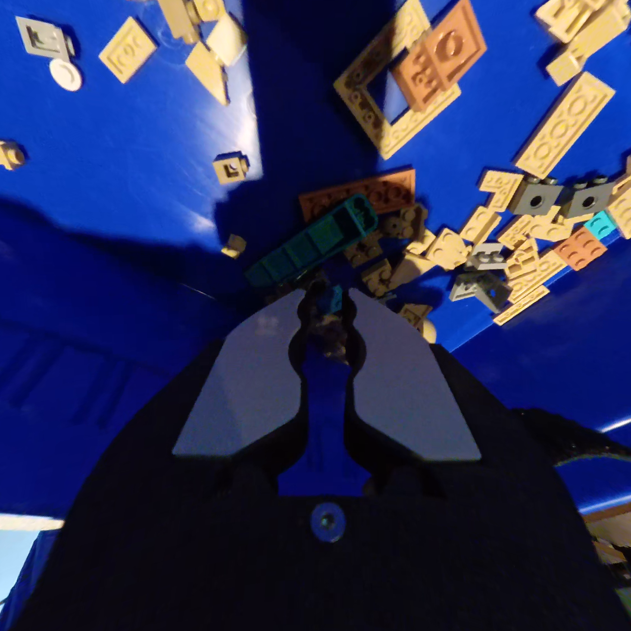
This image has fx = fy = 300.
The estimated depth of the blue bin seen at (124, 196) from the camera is 12.8 cm.
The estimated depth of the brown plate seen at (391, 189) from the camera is 12.3 cm.
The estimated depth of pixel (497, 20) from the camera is 9.4 cm.
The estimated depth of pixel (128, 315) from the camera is 13.2 cm.
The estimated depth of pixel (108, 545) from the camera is 5.1 cm.
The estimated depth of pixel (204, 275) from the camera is 15.5 cm.
